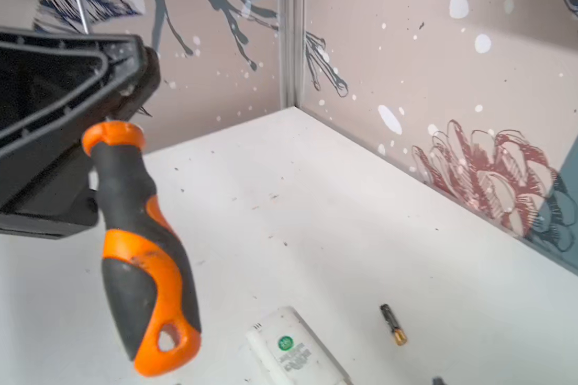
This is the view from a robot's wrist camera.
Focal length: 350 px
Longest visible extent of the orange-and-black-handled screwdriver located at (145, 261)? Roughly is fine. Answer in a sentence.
The longest measurement of the orange-and-black-handled screwdriver located at (145, 261) is around 0.08m.
